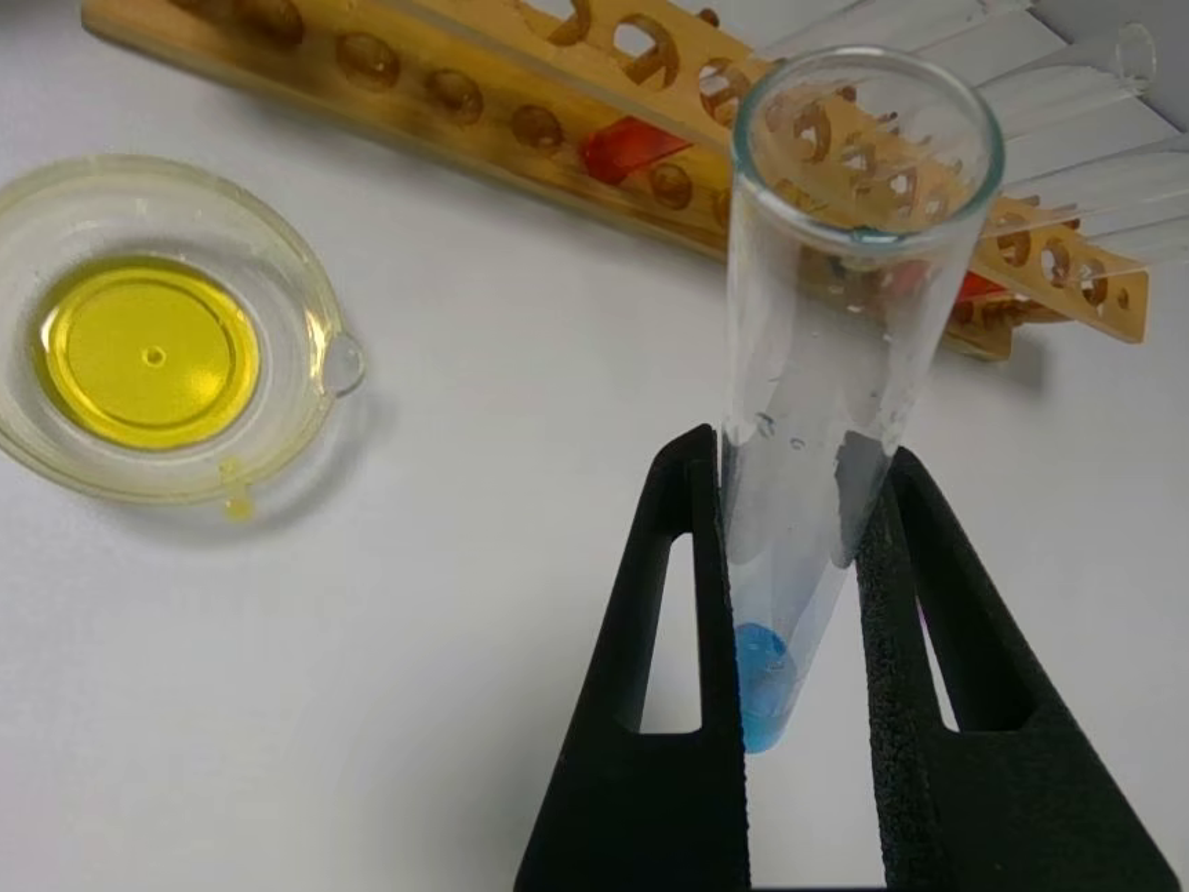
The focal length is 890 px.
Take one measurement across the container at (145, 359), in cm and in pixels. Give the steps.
Real size: about 10.2 cm
Endpoints: (120, 504), (180, 163)
Apparent size = sqrt((180 - 120)^2 + (504 - 163)^2) = 346 px
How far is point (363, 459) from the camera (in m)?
0.30
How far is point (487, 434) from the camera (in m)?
0.32
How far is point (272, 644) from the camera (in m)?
0.28
